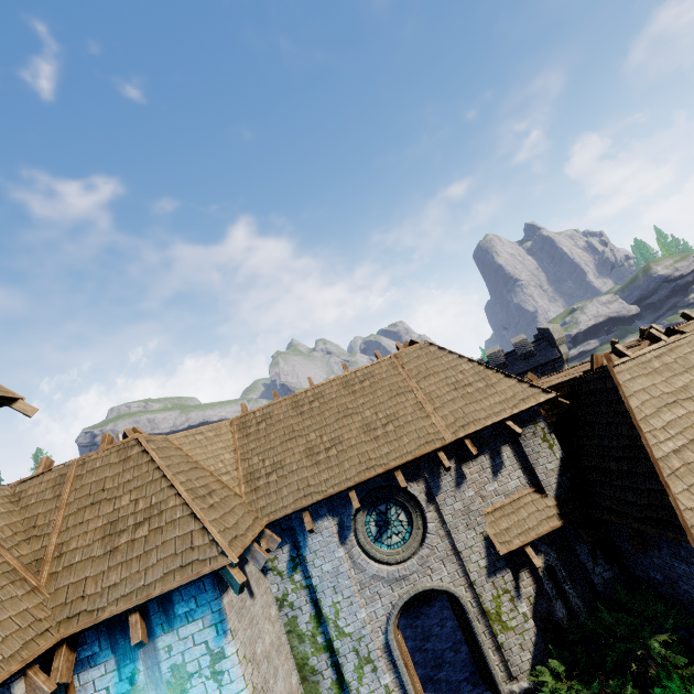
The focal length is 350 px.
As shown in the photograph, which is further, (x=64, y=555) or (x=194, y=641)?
(x=64, y=555)

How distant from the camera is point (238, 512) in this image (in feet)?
27.9

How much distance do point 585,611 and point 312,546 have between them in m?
7.30

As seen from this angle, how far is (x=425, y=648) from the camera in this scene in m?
11.4

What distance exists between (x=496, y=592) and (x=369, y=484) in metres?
4.17

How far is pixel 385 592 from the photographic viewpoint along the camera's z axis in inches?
360

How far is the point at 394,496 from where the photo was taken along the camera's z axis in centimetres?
989

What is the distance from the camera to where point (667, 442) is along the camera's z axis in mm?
7865

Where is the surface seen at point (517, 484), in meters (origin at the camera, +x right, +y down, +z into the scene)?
(4.85, 3.96, 10.00)

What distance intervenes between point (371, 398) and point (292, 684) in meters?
7.25

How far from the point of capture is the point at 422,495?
9.74m

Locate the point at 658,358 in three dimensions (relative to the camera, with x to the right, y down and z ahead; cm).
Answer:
(835, 37, 942)

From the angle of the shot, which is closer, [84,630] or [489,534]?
[84,630]

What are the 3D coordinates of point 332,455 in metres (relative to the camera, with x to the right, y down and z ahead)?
(-0.42, 3.19, 10.16)

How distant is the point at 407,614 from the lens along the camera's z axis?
542 inches

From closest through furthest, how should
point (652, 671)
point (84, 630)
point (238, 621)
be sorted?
point (84, 630) < point (238, 621) < point (652, 671)

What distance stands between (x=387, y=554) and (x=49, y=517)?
7953mm

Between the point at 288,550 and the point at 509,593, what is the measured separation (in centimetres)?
587

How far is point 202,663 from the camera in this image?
627cm

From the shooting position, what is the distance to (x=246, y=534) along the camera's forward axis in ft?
25.2

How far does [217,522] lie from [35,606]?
3107 mm

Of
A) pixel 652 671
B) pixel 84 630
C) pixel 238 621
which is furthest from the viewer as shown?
pixel 652 671
